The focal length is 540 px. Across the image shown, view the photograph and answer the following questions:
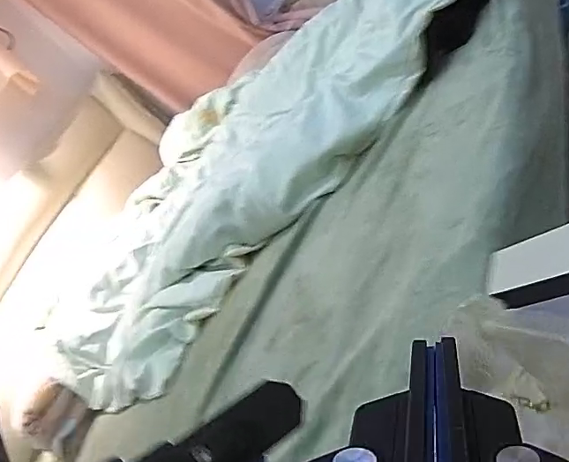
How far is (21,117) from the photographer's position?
2.215m

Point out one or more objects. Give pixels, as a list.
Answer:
- cream cloth pouch [567,403]

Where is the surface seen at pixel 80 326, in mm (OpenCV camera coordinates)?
(-532, 238, 1311)

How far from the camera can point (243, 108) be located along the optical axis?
4.362 ft

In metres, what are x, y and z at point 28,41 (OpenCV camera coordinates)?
(-1.316, -0.885, 2.363)

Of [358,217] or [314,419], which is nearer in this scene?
[314,419]

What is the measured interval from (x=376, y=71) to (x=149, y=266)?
613mm

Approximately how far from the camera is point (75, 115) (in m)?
2.403

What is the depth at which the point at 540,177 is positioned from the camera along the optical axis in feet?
1.615

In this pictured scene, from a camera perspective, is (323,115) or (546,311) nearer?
(546,311)

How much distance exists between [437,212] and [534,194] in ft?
0.311

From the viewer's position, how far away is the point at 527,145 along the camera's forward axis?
1.643ft

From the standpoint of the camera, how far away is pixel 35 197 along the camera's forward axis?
84.52 inches

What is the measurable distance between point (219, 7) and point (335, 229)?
4.863 feet

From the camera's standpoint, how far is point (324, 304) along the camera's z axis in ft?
1.864

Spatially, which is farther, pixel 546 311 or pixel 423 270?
pixel 423 270

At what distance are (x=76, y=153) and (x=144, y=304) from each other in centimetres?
153.6

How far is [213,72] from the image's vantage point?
2.261 meters
